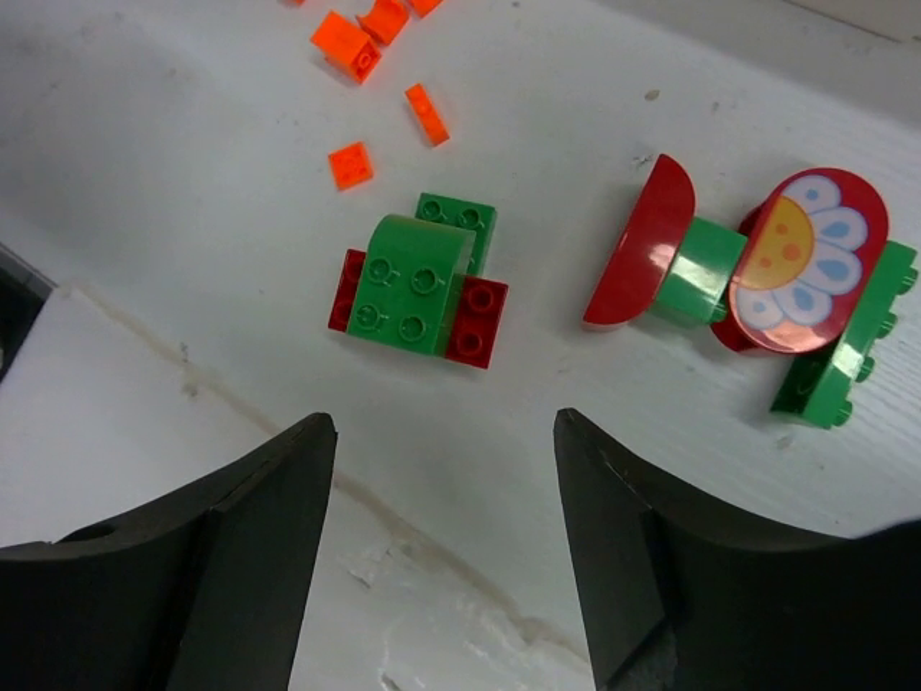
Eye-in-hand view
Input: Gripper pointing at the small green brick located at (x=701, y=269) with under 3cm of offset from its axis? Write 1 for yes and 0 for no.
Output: 0
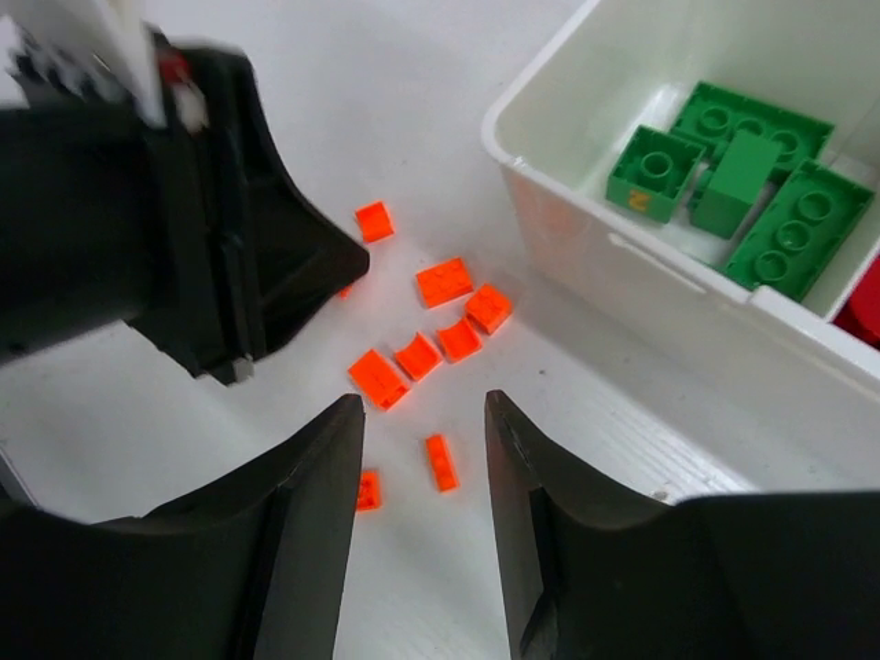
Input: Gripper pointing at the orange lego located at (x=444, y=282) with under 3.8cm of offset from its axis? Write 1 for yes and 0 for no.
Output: 0
